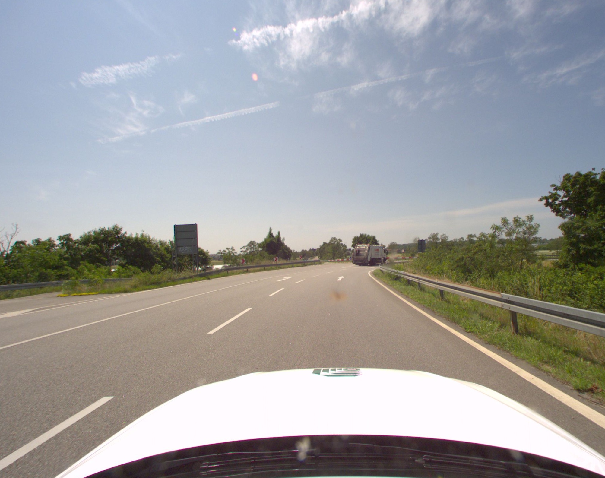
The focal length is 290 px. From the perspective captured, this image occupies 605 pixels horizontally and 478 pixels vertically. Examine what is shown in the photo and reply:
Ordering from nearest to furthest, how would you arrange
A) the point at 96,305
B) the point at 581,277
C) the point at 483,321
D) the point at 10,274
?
the point at 483,321
the point at 581,277
the point at 96,305
the point at 10,274

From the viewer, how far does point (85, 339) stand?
6.11m

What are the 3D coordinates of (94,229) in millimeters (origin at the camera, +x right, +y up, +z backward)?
(-24632, 971, -38134)

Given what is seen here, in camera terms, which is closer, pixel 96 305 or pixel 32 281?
pixel 96 305

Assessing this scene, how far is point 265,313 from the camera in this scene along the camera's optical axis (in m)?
8.24

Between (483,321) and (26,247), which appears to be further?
(26,247)

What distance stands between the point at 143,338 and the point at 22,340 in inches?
90.7

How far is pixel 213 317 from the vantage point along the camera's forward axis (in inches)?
308

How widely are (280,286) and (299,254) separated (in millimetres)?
30868

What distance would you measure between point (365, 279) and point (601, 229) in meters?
32.6

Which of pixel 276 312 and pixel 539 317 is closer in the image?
pixel 539 317

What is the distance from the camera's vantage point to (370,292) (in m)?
12.5

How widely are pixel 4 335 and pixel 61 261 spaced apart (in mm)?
22906

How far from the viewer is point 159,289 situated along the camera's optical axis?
55.2 feet

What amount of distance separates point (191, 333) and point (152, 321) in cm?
202

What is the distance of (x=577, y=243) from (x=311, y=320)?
36.9 meters

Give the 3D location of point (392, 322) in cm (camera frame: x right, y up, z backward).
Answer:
(211, -193, -651)

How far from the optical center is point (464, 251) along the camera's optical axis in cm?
1623

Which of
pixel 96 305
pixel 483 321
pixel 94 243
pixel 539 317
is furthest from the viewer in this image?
pixel 94 243

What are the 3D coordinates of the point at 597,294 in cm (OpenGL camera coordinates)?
(821, -152, -723)

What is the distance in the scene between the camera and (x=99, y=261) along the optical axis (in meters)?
34.6

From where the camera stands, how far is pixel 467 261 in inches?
668

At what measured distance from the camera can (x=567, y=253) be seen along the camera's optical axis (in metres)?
31.0
